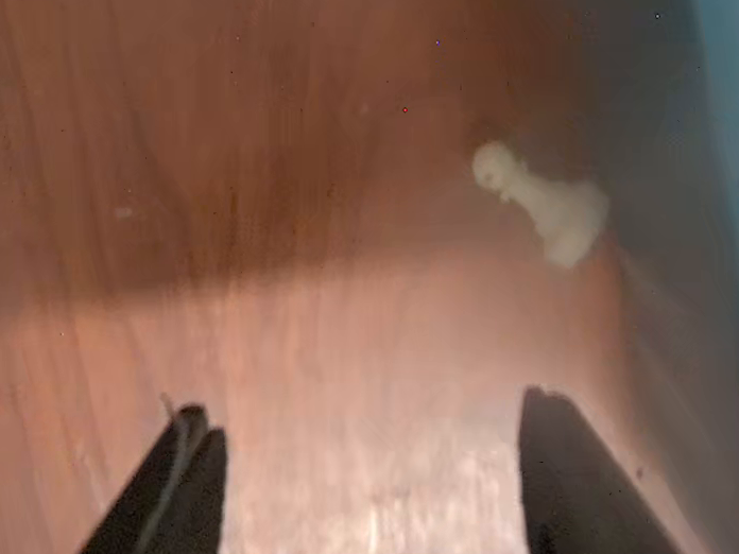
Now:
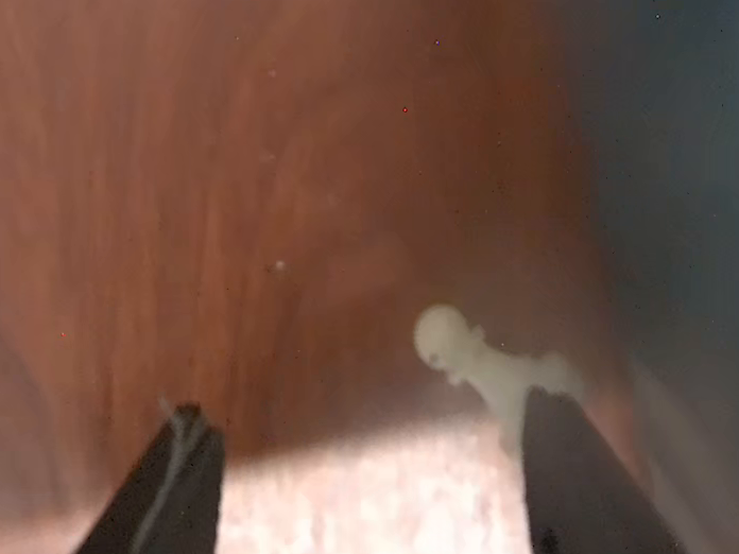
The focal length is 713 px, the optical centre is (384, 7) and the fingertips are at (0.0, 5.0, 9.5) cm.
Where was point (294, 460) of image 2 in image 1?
[378, 262]
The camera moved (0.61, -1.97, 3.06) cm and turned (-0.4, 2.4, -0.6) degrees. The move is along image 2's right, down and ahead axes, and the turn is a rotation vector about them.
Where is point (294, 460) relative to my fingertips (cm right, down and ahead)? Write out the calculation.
Same point in image 1: (378, 262)
Lens distortion: small
Corrected for the turn = (378, 262) rotated by (0.4, -2.4, 0.6) degrees = (346, 256)
Disparity in y = 256 - 460 = -204 px
Pixels from centre = 256 - 7 = 249 px
Depth = (focal length * move down - pixels from centre * move ahead) / disparity = (713 * (-1.97) - 249 * 3.06) / (-204) = (-1404.61 - 761.94) / (-204) = -2166.55 / (-204) = 10.6 cm
Right of the camera: about -1.3 cm
Down from the camera: about 6.3 cm
Offset = (right, down, depth) - fingertips = (-1.3, 6.3, 10.6) - (0.0, 5.0, 9.5) = (-1.3, 1.3, 1.1) cm
Is that point where the fingertips would close? maybe
